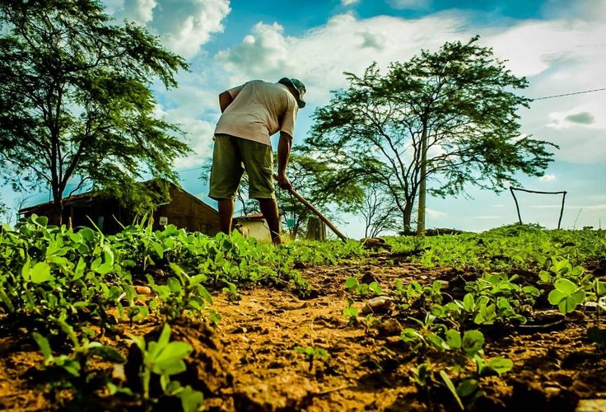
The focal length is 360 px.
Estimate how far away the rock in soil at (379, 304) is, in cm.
172.2
